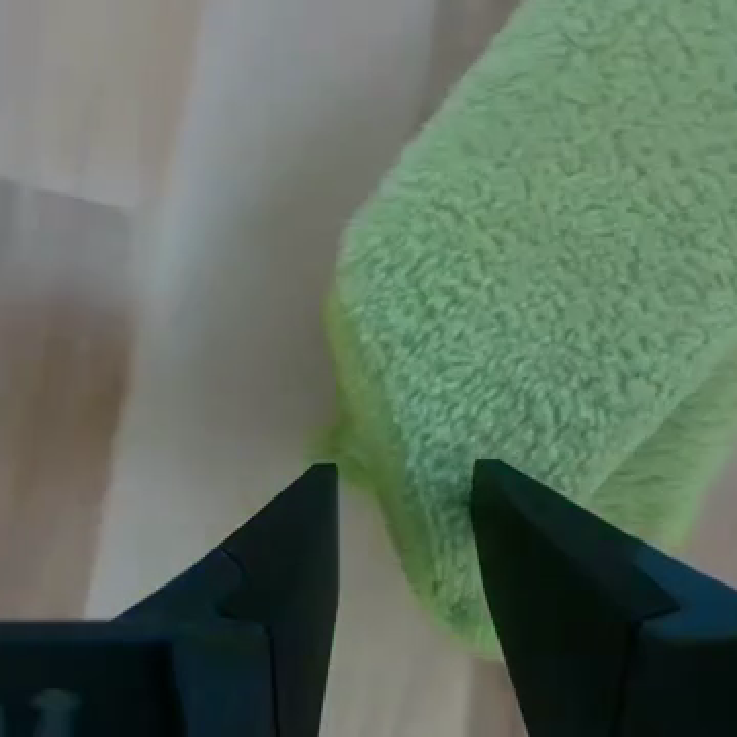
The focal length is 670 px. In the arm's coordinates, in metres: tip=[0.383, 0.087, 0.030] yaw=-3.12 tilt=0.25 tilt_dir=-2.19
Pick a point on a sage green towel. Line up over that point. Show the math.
Sage green towel: at (607, 224)
Spot straight below the gripper: (393, 477)
Offset right in the picture ≈ 0.041 m
Offset up in the picture ≈ 0.044 m
Picture right, in the arm's axes = (cos(yaw), sin(yaw)) = (cos(-3.12), sin(-3.12)) = (-1.000, -0.022)
Picture up, in the arm's axes = (-sin(yaw), cos(yaw)) = (0.022, -1.000)
Move = offset right × picture right + offset up × picture up = 0.041 × (-1.000, -0.022) + 0.044 × (0.022, -1.000) = (-0.040, -0.045) m
Goal = tip + move = (0.383, 0.087) + (-0.040, -0.045) = (0.343, 0.042) m
Length of the move = √((-0.040)² + (-0.045)²) = 0.060 m
Lined up before moving (within 0.02 m)? 0.060 ≥ 0.02, so no
